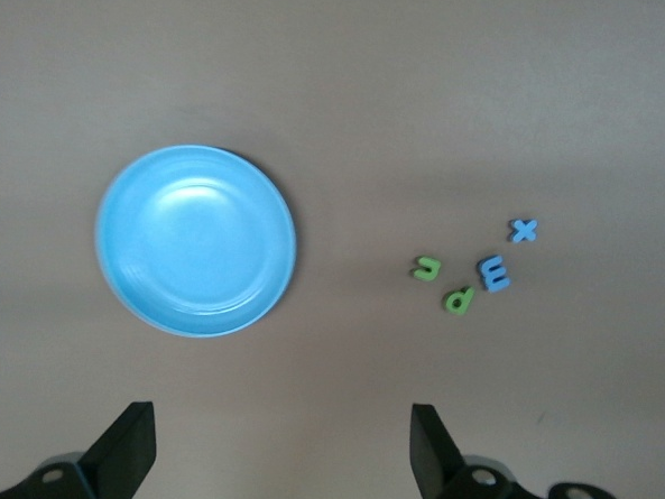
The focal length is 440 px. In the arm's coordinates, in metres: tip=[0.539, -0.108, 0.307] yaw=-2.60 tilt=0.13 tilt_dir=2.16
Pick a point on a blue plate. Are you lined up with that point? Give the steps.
Blue plate: at (197, 239)
Going straight down, the gripper lands at: (298, 257)
Offset right in the image: about -0.105 m
Offset up in the image: about 0.023 m
Image right, in the arm's axes = (cos(yaw), sin(yaw)) = (cos(-2.60), sin(-2.60)) = (-0.857, -0.516)
Image up, in the arm's axes = (-sin(yaw), cos(yaw)) = (0.516, -0.857)
Move = offset right * image right + offset up * image up = -0.105 * (-0.857, -0.516) + 0.023 * (0.516, -0.857) = (0.102, 0.034) m
Goal = tip + move = (0.539, -0.108) + (0.102, 0.034) = (0.641, -0.074) m
Length of the move = sqrt(0.102^2 + 0.034^2) = 0.108 m
Lined up (within 0.02 m)? 0.108 >= 0.02, so no
